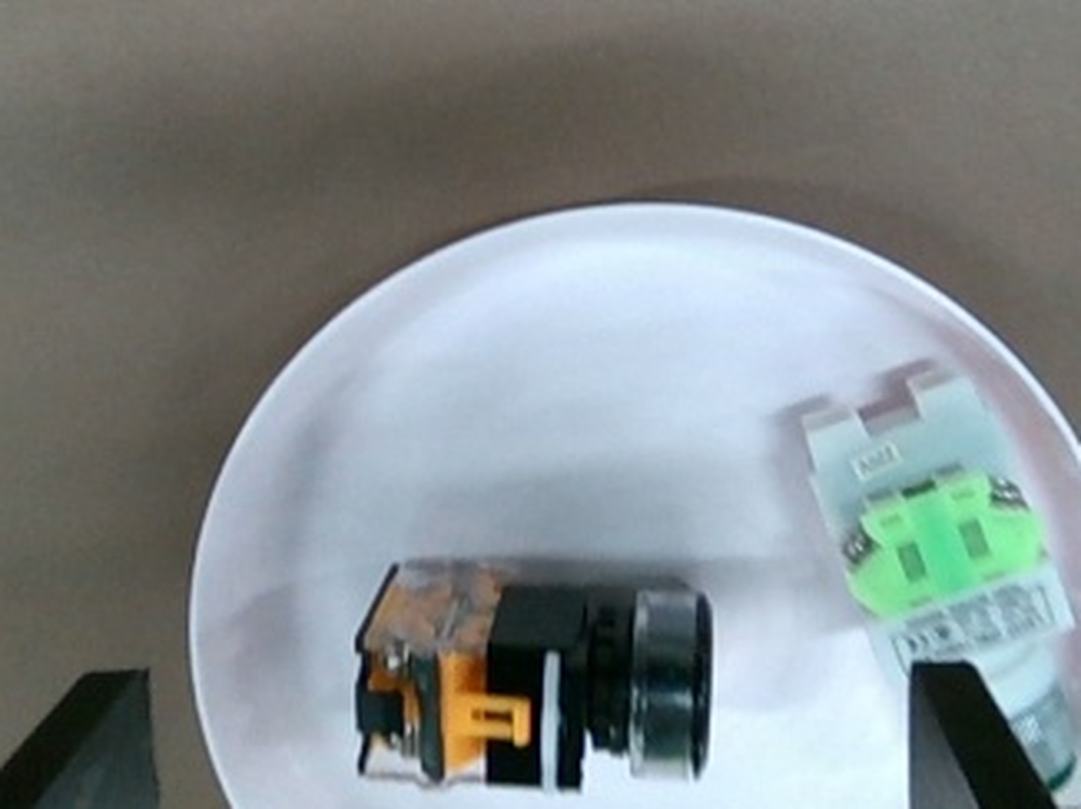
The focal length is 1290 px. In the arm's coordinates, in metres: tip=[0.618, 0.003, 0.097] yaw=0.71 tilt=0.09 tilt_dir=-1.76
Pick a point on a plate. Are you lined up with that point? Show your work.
Plate: at (575, 382)
Spot straight below the gripper: (588, 435)
Error right in the image ~ -0.002 m
Error up in the image ~ 0.011 m
Image right, in the arm's axes = (cos(yaw), sin(yaw)) = (cos(0.71), sin(0.71)) = (0.758, 0.652)
Image up, in the arm's axes = (-sin(yaw), cos(yaw)) = (-0.652, 0.758)
Move = error right * image right + error up * image up = -0.002 * (0.758, 0.652) + 0.011 * (-0.652, 0.758) = (-0.009, 0.007) m
Target = tip + move = (0.618, 0.003) + (-0.009, 0.007) = (0.609, 0.010) m
Length of the move = sqrt((-0.009)**2 + 0.007**2) = 0.011 m
Lined up (within 0.02 m)? 0.011 < 0.02, so yes
